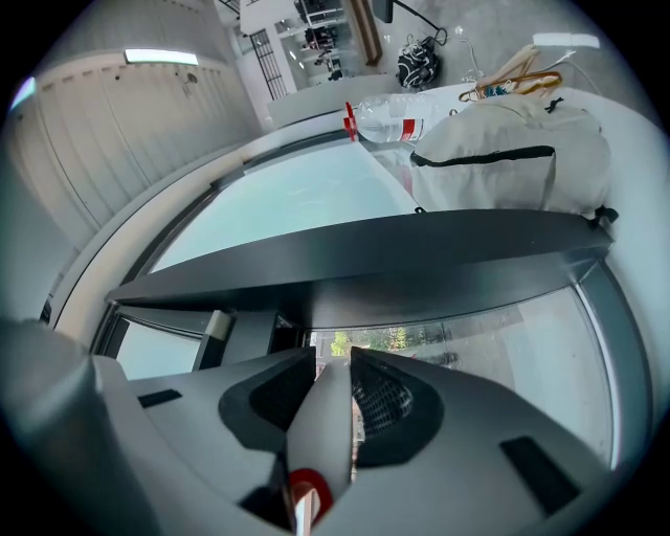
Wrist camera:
Do you see a dark frame bar anywhere? Return a boolean.
true
Find the distance between the spot at pixel [374, 187] and the camera. (in meters)
0.491 m
Give me the depth of the spot at pixel [204, 169]. (in meters)
1.408 m
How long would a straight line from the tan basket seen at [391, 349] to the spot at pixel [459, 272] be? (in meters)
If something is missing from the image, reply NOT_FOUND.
NOT_FOUND
